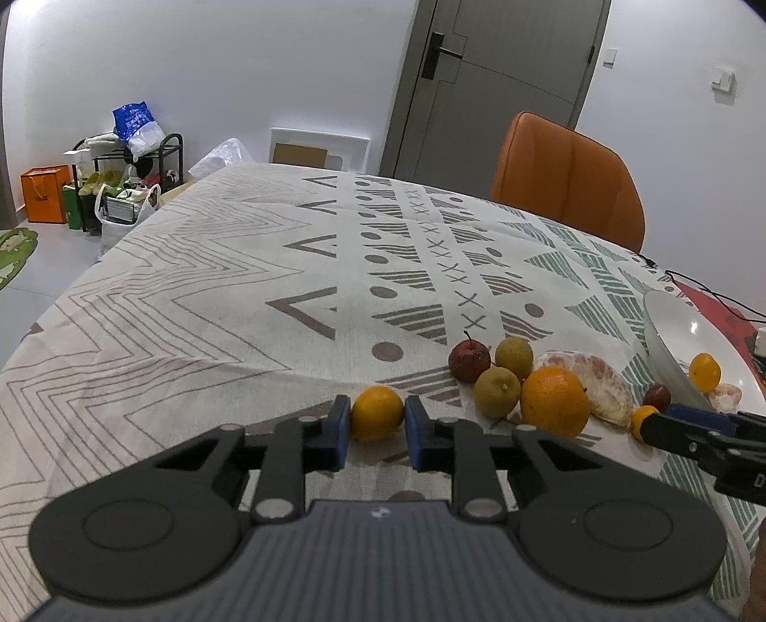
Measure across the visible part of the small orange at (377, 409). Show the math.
Physical span ≈ 2.3 cm
Edge pixels: (377, 385), (377, 441)
Apparent span = 441 - 385 = 56 px
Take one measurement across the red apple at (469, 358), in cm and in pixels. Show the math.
Physical span ≈ 2.7 cm
Edge pixels: (452, 376), (484, 344)
Apparent span = √((484 - 452)² + (376 - 344)²) = 45 px
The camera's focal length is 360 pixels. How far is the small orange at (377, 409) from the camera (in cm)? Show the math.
Depth = focal length · physical span / apparent span = 360 · 2.3 / 56 = 14.8 cm
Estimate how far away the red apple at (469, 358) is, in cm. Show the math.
Depth = focal length · physical span / apparent span = 360 · 2.7 / 45 = 21.6 cm
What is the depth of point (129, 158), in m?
1.284
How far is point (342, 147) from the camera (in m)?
1.501
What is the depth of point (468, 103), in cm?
138.4
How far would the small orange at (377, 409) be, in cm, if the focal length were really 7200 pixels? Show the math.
Depth = focal length · physical span / apparent span = 7200 · 2.3 / 56 = 295.7 cm
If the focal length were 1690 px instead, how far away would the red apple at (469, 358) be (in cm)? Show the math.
Depth = focal length · physical span / apparent span = 1690 · 2.7 / 45 = 101.4 cm
